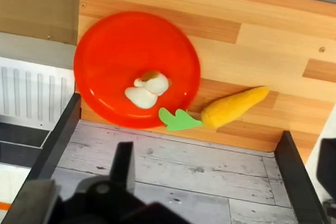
Prompt: Determine the physical width of the red-orange plate at 115,48. Give it in centimetres.
Response: approximately 18.9 cm

